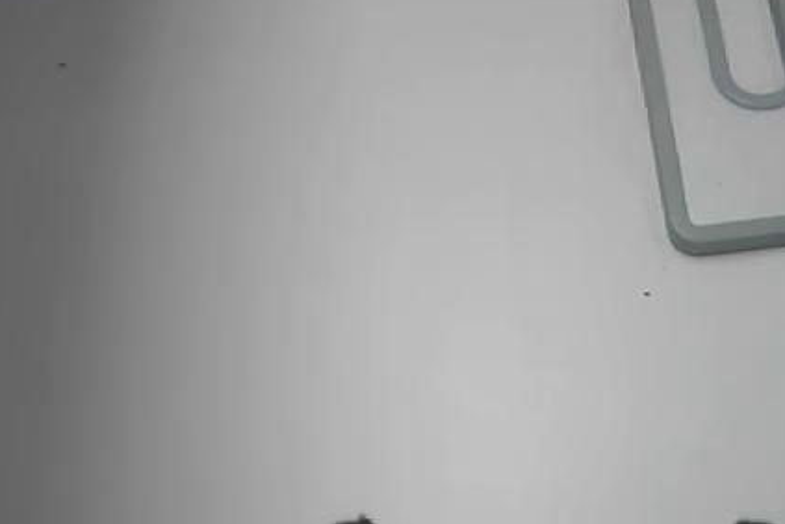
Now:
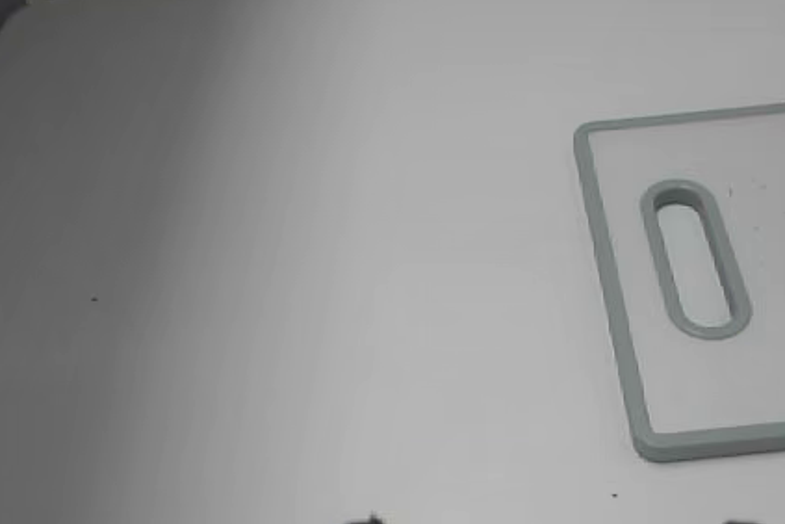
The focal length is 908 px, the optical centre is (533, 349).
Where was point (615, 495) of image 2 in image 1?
[647, 294]
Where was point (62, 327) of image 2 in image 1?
[22, 100]
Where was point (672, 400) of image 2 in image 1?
[714, 184]
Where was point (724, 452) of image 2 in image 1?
[771, 244]
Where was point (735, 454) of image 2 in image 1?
[783, 246]
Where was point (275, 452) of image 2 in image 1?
[274, 247]
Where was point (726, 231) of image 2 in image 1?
out of view
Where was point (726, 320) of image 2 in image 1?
[780, 85]
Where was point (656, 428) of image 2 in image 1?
[694, 219]
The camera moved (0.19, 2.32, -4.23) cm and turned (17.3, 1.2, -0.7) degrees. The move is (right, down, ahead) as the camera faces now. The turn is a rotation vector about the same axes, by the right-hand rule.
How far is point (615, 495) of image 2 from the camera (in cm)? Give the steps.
In image 1: (647, 294)
Lens distortion: small
With the camera's turn undone = (647, 294) rotated by (-17.3, -1.2, 0.7) degrees = (629, 574)
Parallax in y = 574 - 495 = 79 px
Pixels from centre = 574 - 349 = 225 px
Depth = (focal length × move down - pixels from centre × move ahead) / parallax = (908 × 2.32 - 225 × (-4.23)) / 79 = (2106.56 - (-951.75)) / 79 = 3058.31 / 79 = 38.7 cm
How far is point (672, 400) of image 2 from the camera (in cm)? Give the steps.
In image 1: (714, 184)
Lens distortion: small
With the camera's turn undone = (714, 184) rotated by (-17.3, -1.2, 0.7) degrees = (693, 463)
Parallax in y = 463 - 400 = 63 px
Pixels from centre = 463 - 349 = 114 px
Depth = (focal length × move down - pixels from centre × move ahead) / parallax = (908 × 2.32 - 114 × (-4.23)) / 63 = (2106.56 - (-482.22)) / 63 = 2588.78 / 63 = 41.1 cm
